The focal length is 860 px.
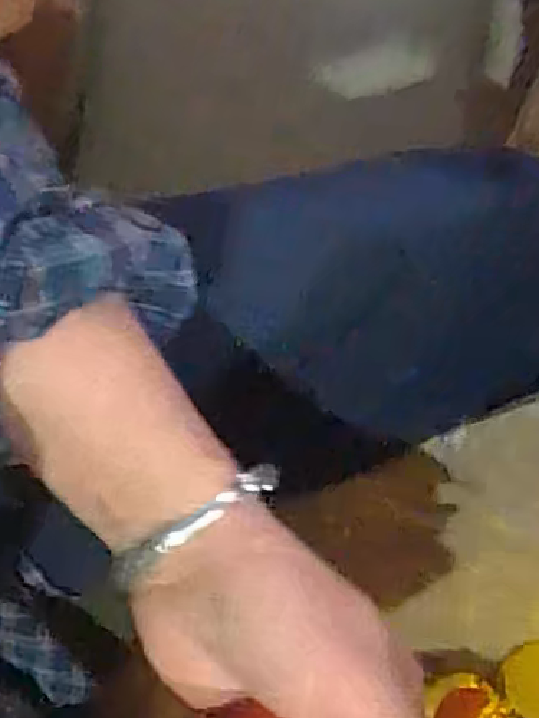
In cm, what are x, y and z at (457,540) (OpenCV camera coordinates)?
(10.7, 10.4, 48.4)

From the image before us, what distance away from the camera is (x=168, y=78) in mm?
1469

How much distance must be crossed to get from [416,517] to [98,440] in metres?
0.244

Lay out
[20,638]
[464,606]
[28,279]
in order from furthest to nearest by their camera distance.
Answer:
[464,606], [20,638], [28,279]

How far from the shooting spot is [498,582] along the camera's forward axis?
53.1cm

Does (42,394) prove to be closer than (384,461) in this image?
Yes

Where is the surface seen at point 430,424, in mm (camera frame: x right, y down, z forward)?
(72, 30, 384)

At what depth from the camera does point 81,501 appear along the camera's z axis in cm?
27.9

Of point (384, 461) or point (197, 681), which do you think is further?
point (384, 461)

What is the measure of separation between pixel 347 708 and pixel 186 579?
63 mm

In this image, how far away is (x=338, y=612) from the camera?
0.834 feet

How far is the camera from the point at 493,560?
0.509 meters

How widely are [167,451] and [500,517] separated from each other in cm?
25.9

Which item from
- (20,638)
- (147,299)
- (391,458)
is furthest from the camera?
(391,458)

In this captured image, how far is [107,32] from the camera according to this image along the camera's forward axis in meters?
1.420

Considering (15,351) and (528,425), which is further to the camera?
(528,425)

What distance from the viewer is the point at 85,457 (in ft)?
0.892

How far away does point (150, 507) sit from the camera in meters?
0.270

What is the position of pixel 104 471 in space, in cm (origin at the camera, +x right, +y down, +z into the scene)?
(-5.3, 3.6, 27.1)

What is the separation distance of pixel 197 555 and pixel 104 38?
1331 millimetres

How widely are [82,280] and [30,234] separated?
0.073 feet

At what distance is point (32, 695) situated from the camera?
0.385m

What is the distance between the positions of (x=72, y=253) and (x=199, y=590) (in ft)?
0.364
